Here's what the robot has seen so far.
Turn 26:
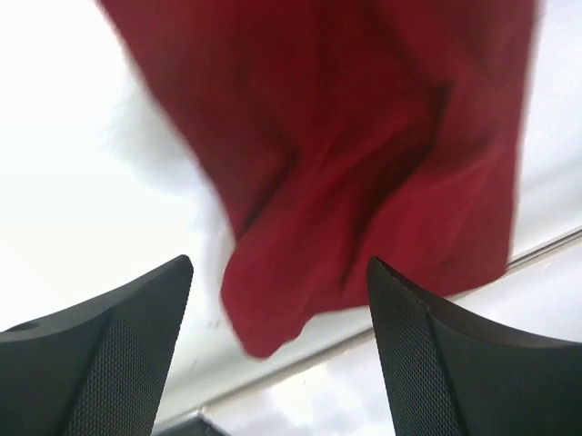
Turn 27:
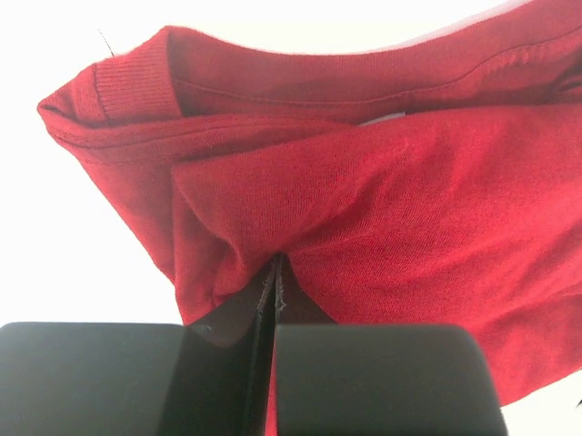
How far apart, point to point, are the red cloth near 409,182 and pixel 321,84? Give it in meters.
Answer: 0.047 m.
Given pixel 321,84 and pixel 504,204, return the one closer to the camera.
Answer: Pixel 321,84.
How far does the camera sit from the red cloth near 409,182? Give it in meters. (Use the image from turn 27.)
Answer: 0.129 m.
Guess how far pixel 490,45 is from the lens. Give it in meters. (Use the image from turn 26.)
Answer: 0.167 m.
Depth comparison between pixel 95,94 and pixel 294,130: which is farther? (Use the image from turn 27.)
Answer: Pixel 294,130.
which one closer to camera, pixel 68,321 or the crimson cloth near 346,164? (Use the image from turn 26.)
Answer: Pixel 68,321.
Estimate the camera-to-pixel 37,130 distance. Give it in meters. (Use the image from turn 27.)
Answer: 0.103 m.
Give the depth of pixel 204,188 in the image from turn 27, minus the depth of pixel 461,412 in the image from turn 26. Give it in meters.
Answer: 0.045 m.
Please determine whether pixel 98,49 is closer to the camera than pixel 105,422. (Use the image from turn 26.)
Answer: No.
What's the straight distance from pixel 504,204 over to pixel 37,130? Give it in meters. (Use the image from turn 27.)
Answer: 0.162 m.
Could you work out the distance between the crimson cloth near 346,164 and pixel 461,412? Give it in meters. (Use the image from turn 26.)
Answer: 0.143 m.
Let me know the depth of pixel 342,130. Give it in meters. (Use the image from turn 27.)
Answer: 0.121 m.
